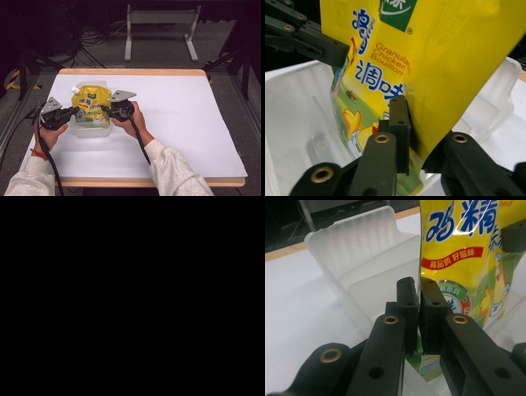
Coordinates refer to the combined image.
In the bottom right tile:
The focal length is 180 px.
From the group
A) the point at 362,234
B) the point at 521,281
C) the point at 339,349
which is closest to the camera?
the point at 339,349

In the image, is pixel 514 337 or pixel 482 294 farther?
pixel 514 337

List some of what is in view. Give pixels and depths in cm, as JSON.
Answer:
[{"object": "pouch", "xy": [470, 252], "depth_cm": 9.8}, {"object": "container", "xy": [365, 261], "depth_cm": 26.0}]

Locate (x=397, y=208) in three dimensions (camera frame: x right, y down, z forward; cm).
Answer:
(2.4, -99.5, 196.6)

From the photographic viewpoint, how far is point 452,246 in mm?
99

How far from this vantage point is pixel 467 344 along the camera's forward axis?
59 millimetres

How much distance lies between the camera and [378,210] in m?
0.230

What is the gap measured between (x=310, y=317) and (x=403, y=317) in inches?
7.54

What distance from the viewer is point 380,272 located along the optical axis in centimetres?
27.7

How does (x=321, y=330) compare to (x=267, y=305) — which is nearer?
(x=321, y=330)

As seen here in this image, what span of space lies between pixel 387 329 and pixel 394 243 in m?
0.220

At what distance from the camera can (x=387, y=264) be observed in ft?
0.914

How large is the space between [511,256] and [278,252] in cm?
40.4

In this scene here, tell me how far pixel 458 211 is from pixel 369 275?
18.9 centimetres

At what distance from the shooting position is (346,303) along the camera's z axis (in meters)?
0.229

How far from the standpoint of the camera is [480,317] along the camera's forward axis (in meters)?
0.128

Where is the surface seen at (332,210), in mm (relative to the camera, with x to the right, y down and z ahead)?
(-648, -901, 1842)

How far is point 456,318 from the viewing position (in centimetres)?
7.5
